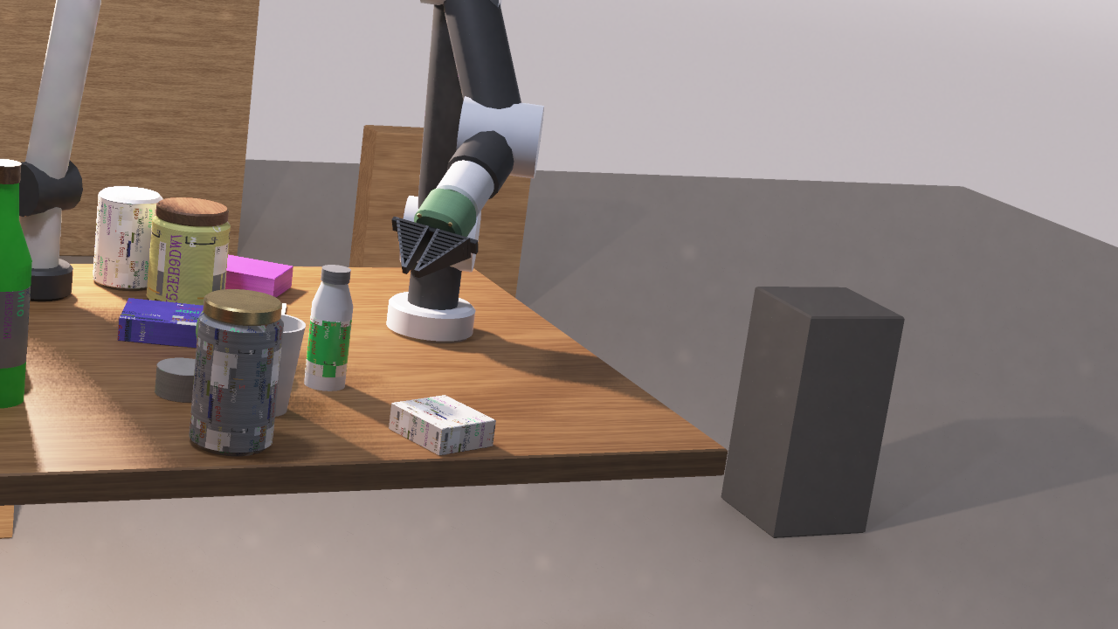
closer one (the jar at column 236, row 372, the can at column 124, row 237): The jar.
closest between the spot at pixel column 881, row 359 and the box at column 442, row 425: The box at column 442, row 425.
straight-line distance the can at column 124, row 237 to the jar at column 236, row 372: 0.5 m.
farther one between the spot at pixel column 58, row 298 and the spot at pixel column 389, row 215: The spot at pixel column 389, row 215.
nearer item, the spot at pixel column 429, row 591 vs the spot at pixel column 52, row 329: The spot at pixel column 52, row 329.
